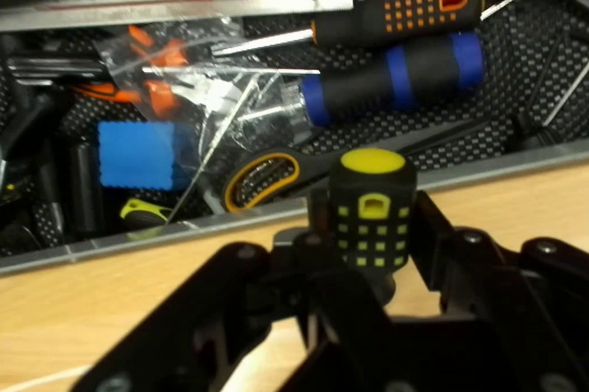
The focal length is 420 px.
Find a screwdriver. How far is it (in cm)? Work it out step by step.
Pixel: (430, 68)
Edges: (287, 115), (482, 50)
Size in the image = sqrt((482 - 287)**2 + (115 - 50)**2) = 206 px
Physical size ~ 13.7 cm
Distance from the camera = focal length * physical size / size in the image = 420 * 13.7 / 206 = 27.9 cm
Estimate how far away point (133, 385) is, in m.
0.07
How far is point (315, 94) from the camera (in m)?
0.29
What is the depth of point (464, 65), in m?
0.27
